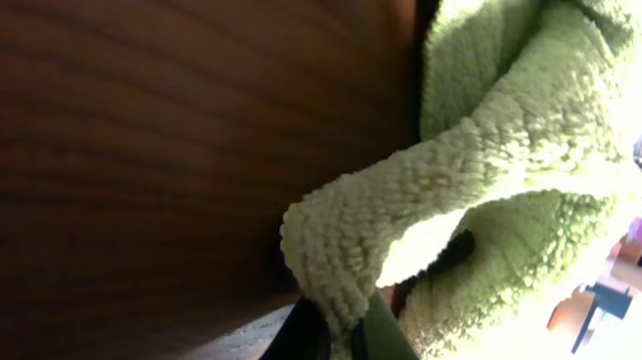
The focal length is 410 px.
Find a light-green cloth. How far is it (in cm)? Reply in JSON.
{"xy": [548, 84], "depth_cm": 9.3}
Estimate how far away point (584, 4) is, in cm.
10.2
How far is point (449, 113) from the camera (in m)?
0.112
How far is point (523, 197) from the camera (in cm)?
11.3
